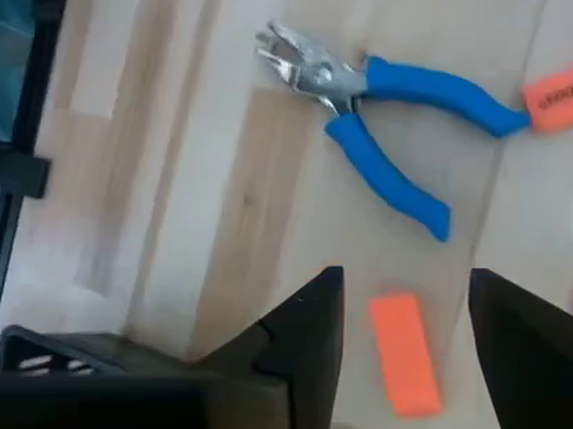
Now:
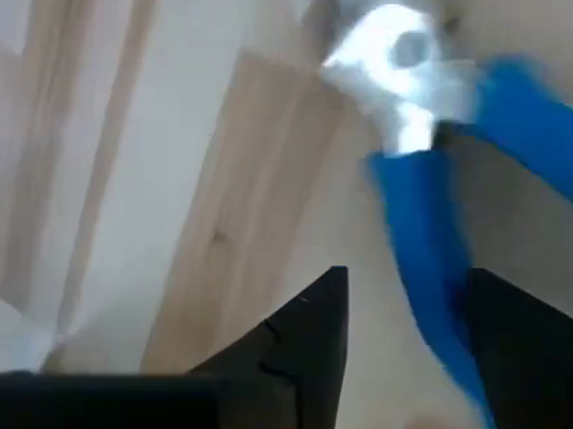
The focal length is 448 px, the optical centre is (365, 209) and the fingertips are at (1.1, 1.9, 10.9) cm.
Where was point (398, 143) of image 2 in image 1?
[339, 107]
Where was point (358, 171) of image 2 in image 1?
[324, 136]
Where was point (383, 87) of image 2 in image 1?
[321, 86]
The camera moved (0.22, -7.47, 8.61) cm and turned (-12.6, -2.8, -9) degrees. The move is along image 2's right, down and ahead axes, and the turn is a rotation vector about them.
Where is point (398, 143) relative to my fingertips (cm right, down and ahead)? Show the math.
Same point in image 1: (339, 107)
Lens distortion: small
Without the rotation = (339, 107) rotated by (12.6, 2.8, 9) degrees = (385, -5)
Shift in y = -5 - 143 = -148 px
Pixels from centre = -5 - 209 = -214 px
Depth = (focal length * move down - pixels from centre * move ahead) / shift = (448 * (-7.47) - (-214) * 8.61) / (-148) = (-3346.56 - (-1842.54)) / (-148) = -1504.02 / (-148) = 10.2 cm
Right of the camera = (x - centre x) * depth / focal length = (398 - 365) * 10.2 / 448 = 0.8 cm
Down from the camera = (y - centre y) * depth / focal length = (143 - 209) * 10.2 / 448 = -1.5 cm
Offset = (right, down, depth) - fingertips = (0.8, -1.5, 10.2) - (1.1, 1.9, 10.9) = (-0.3, -3.4, -0.7) cm
Between the fingers? no
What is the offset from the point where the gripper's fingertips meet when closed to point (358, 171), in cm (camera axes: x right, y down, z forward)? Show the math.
Same point in image 1: (324, 136)
Lens distortion: small
Without the rotation = (324, 136) rotated by (12.6, 2.8, 9) degrees = (365, 26)
Shift in y = 26 - 171 = -145 px
Pixels from centre = 26 - 209 = -183 px
Depth = (focal length * move down - pixels from centre * move ahead) / shift = (448 * (-7.47) - (-183) * 8.61) / (-145) = (-3346.56 - (-1575.63)) / (-145) = -1770.93 / (-145) = 12.2 cm
Right of the camera = (x - centre x) * depth / focal length = (358 - 365) * 12.2 / 448 = -0.2 cm
Down from the camera = (y - centre y) * depth / focal length = (171 - 209) * 12.2 / 448 = -1.0 cm
Offset = (right, down, depth) - fingertips = (-0.2, -1.0, 12.2) - (1.1, 1.9, 10.9) = (-1.3, -2.9, 1.3) cm
Between the fingers? no
